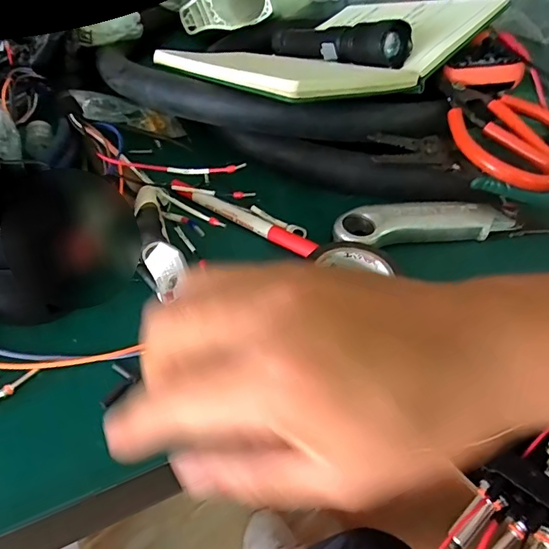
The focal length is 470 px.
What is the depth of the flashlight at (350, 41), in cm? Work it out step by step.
Edge pixels: (271, 44), (413, 44)
Real span parallel to the image plane ≈ 13.6 cm
Span in pixels = 413 − 271 = 142 px
Distance from the camera = focal length × real span / span in pixels = 470 × 13.6 / 142 = 45.0 cm
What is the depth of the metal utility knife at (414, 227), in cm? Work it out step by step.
Edge pixels: (332, 229), (515, 219)
Real span parallel to the image plane ≈ 13.6 cm
Span in pixels = √((515 − 332)² + (229 − 219)²) = 183 px
Distance from the camera = focal length × real span / span in pixels = 470 × 13.6 / 183 = 34.9 cm
